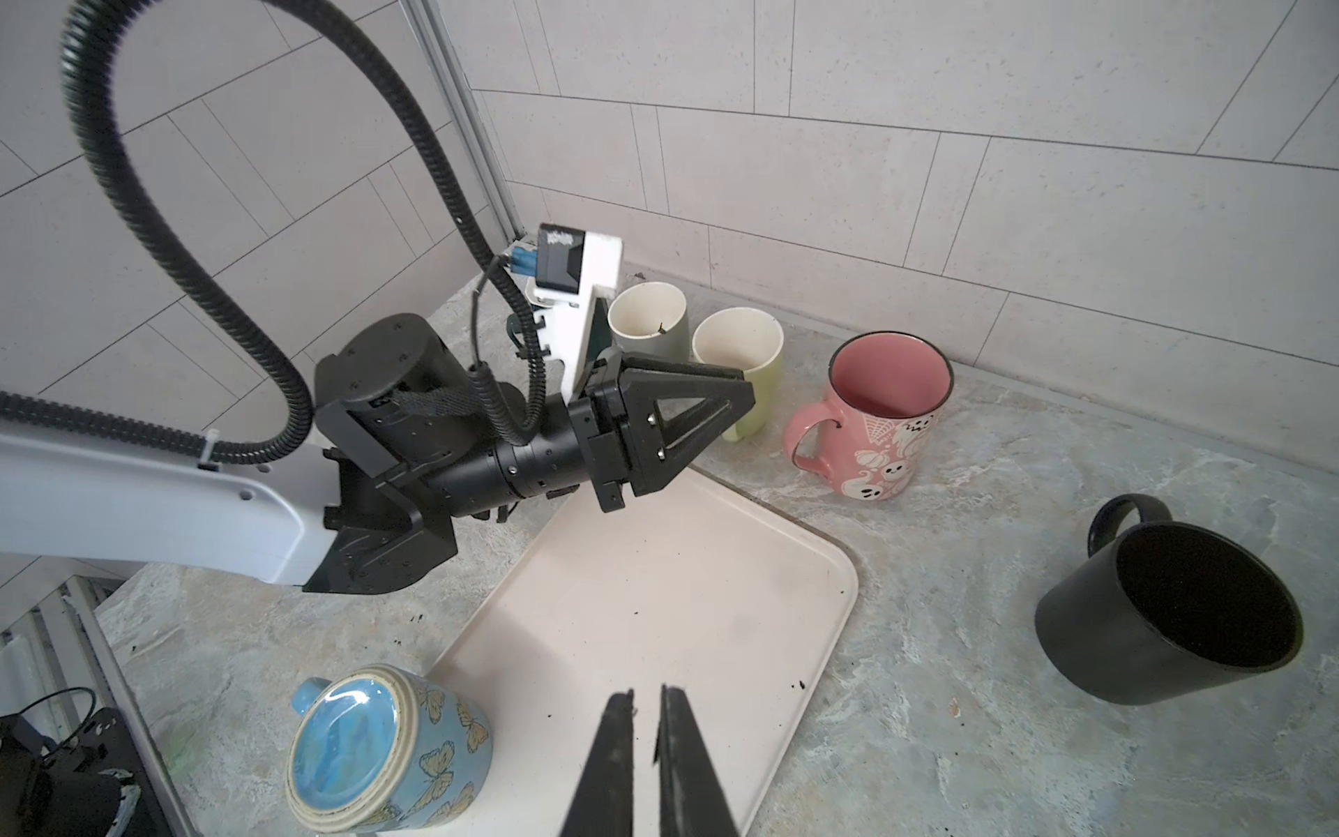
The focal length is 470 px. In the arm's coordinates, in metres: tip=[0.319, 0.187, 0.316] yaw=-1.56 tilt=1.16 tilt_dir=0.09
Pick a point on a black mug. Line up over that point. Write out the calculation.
Black mug: pixel (1174, 617)
Going straight down, the gripper lands at: (719, 818)
Gap right in the picture ~ 0.313 m
Gap up in the picture ~ 0.095 m
Picture right, in the arm's axes = (cos(yaw), sin(yaw)) = (cos(-1.56), sin(-1.56)) = (0.011, -1.000)
Picture up, in the arm's axes = (-sin(yaw), cos(yaw)) = (1.000, 0.011)
Move = gap right * picture right + gap up * picture up = 0.313 * (0.011, -1.000) + 0.095 * (1.000, 0.011) = (0.098, -0.312) m
Goal = tip + move = (0.319, 0.187) + (0.098, -0.312) = (0.417, -0.125) m
Length of the move = sqrt(0.098**2 + (-0.312)**2) = 0.327 m
Already lined up (within 0.02 m)? 0.327 >= 0.02, so no
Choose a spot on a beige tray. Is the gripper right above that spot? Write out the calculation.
Beige tray: pixel (685, 591)
Going straight down, the gripper lands at: (719, 818)
Gap right in the picture ~ -0.013 m
Gap up in the picture ~ 0.151 m
Picture right, in the arm's axes = (cos(yaw), sin(yaw)) = (cos(-1.56), sin(-1.56)) = (0.011, -1.000)
Picture up, in the arm's axes = (-sin(yaw), cos(yaw)) = (1.000, 0.011)
Move = gap right * picture right + gap up * picture up = -0.013 * (0.011, -1.000) + 0.151 * (1.000, 0.011) = (0.151, 0.015) m
Goal = tip + move = (0.319, 0.187) + (0.151, 0.015) = (0.470, 0.202) m
Length of the move = sqrt(0.151**2 + 0.015**2) = 0.152 m
Lined up (within 0.02 m)? 0.152 >= 0.02, so no
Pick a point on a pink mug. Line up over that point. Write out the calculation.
Pink mug: pixel (890, 376)
Going straight down, the gripper lands at: (719, 818)
Gap right in the picture ~ 0.178 m
Gap up in the picture ~ 0.274 m
Picture right, in the arm's axes = (cos(yaw), sin(yaw)) = (cos(-1.56), sin(-1.56)) = (0.011, -1.000)
Picture up, in the arm's axes = (-sin(yaw), cos(yaw)) = (1.000, 0.011)
Move = gap right * picture right + gap up * picture up = 0.178 * (0.011, -1.000) + 0.274 * (1.000, 0.011) = (0.276, -0.175) m
Goal = tip + move = (0.319, 0.187) + (0.276, -0.175) = (0.595, 0.012) m
Length of the move = sqrt(0.276**2 + (-0.175)**2) = 0.327 m
Already lined up (within 0.02 m)? 0.327 >= 0.02, so no
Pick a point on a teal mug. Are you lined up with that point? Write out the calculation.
Teal mug: pixel (392, 742)
Going straight down, the gripper lands at: (719, 818)
Gap right in the picture ~ -0.184 m
Gap up in the picture ~ 0.032 m
Picture right, in the arm's axes = (cos(yaw), sin(yaw)) = (cos(-1.56), sin(-1.56)) = (0.011, -1.000)
Picture up, in the arm's axes = (-sin(yaw), cos(yaw)) = (1.000, 0.011)
Move = gap right * picture right + gap up * picture up = -0.184 * (0.011, -1.000) + 0.032 * (1.000, 0.011) = (0.030, 0.184) m
Goal = tip + move = (0.319, 0.187) + (0.030, 0.184) = (0.349, 0.371) m
Length of the move = sqrt(0.030**2 + 0.184**2) = 0.186 m
Lined up (within 0.02 m)? 0.186 >= 0.02, so no
